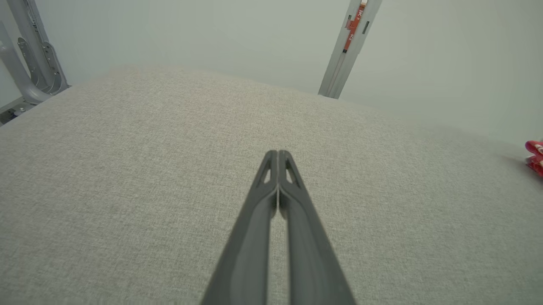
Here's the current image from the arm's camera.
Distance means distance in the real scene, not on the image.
Measured point to point, the spot at (x=126, y=189) and the spot at (x=485, y=157) are 0.566 m apart.
From the viewpoint of this photo, the spot at (x=126, y=189) is 0.187 m away.
The spot at (x=485, y=157) lies at roughly 0.369 m from the camera.
From the viewpoint of this photo, the spot at (x=468, y=67) is 0.649 m away.
Measured from the camera, the farther of the spot at (x=185, y=231) and the spot at (x=404, y=180) is the spot at (x=404, y=180).
The depth of the spot at (x=310, y=40) is 0.656 m.
